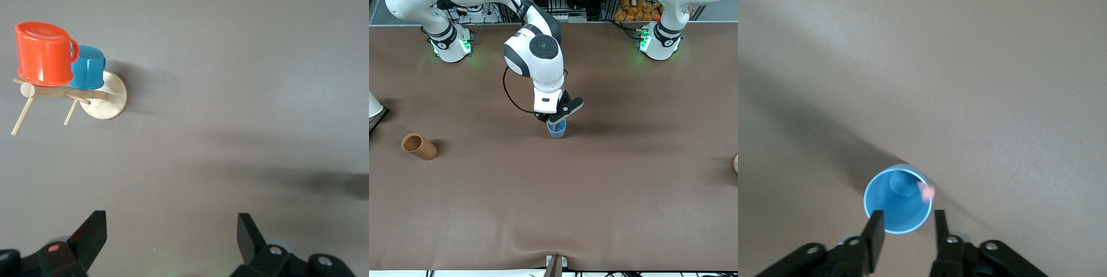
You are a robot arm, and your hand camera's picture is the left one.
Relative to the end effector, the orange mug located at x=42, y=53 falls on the left.
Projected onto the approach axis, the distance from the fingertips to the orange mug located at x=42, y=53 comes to 0.162m.
